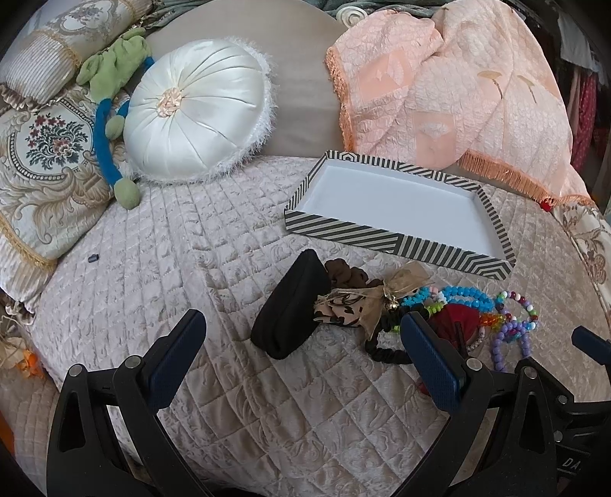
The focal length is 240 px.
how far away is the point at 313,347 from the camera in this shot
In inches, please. 7.9 inches.
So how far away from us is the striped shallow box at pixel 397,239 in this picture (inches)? 10.5 inches.
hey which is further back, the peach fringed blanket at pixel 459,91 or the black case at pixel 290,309 The peach fringed blanket.
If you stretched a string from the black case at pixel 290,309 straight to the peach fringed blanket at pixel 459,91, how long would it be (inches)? 22.8 inches.
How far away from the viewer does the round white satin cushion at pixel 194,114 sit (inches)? 14.9 inches.
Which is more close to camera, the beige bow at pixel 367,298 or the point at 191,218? The beige bow at pixel 367,298.
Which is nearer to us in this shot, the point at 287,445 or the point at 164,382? The point at 164,382.
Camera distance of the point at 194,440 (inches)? 5.3 inches.
